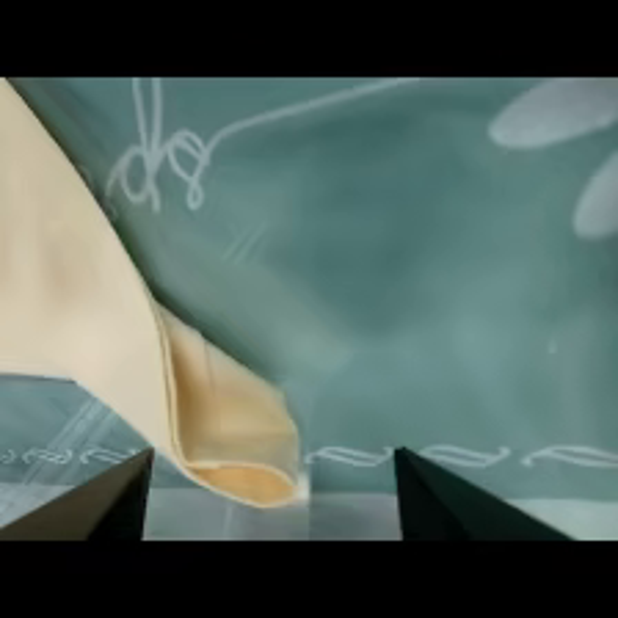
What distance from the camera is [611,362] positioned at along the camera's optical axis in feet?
0.588

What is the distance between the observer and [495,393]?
19.9cm

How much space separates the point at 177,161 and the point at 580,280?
0.117 meters

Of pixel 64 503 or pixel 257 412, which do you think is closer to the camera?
pixel 64 503

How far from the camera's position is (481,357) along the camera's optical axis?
0.192 meters

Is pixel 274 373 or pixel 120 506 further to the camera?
pixel 274 373

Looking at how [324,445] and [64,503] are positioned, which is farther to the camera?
[324,445]

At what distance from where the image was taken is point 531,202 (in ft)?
0.524

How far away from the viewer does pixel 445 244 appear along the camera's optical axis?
17.4 cm

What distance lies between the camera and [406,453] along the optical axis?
0.190 m

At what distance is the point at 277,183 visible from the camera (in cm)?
18.0

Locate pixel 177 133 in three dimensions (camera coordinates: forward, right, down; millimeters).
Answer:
(181, -26, -60)

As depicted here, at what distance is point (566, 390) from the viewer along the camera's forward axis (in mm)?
189

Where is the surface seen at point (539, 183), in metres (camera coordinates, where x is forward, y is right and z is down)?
(0.156, 0.067, -0.039)

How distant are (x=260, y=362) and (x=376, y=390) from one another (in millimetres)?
42

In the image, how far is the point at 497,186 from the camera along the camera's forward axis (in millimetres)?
160

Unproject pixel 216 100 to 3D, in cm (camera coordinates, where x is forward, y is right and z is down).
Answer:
(17.1, -1.4, -6.6)

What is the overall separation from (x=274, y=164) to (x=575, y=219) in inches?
3.13

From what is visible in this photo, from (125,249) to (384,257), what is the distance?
0.087m

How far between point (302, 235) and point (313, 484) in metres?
0.115

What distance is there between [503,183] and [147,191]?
10.4 centimetres
